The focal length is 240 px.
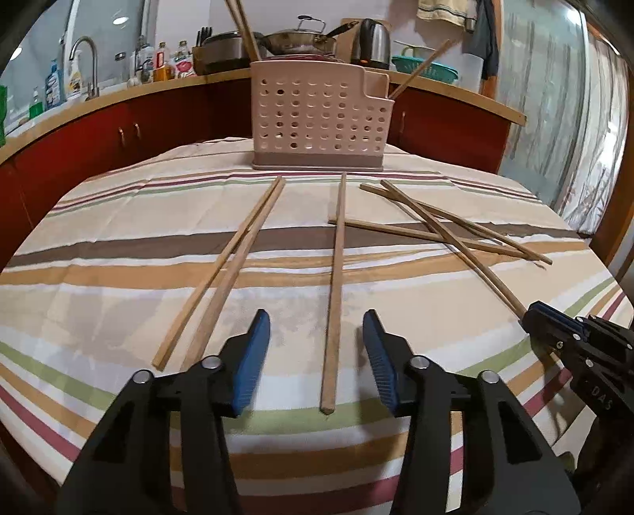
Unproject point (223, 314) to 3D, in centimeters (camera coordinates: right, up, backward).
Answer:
(-5.5, -3.4, -13.2)

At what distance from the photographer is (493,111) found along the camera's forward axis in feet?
1.518

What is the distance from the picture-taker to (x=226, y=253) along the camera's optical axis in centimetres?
17.1

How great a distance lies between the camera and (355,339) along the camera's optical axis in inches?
4.94

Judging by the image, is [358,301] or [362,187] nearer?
[358,301]

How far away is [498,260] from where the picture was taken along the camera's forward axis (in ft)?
0.615

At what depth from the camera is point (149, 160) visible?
42.1 centimetres

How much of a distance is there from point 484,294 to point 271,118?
0.292 m

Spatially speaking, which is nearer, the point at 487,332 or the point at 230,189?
the point at 487,332

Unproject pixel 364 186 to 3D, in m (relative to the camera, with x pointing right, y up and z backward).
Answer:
(0.054, 0.079, -0.269)

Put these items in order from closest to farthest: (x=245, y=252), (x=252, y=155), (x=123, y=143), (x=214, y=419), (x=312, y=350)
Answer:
(x=214, y=419) < (x=312, y=350) < (x=245, y=252) < (x=252, y=155) < (x=123, y=143)

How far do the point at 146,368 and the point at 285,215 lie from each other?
16.6 centimetres

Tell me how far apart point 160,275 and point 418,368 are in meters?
0.168

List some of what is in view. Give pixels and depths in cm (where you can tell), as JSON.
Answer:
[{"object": "single chopstick", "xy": [337, 277], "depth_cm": 15.8}, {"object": "red-fronted kitchen counter", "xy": [119, 131]}, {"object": "pink perforated utensil holder", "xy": [319, 119], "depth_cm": 26.7}]

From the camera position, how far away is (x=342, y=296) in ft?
0.488

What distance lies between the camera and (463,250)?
0.191 meters

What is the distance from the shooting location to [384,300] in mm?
148

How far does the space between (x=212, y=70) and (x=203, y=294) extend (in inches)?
45.28
